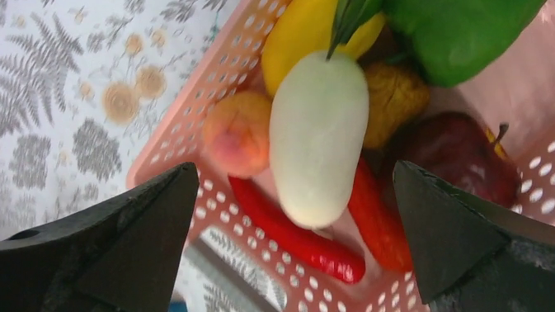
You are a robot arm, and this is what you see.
1. Would at least one of these be false in the camera view: 'the peach is right of the gripper', 'the gripper is left of the peach'?
Yes
2. If the camera were rotated 180 degrees about its viewing axis, would the peach appear to the left of the gripper?
No
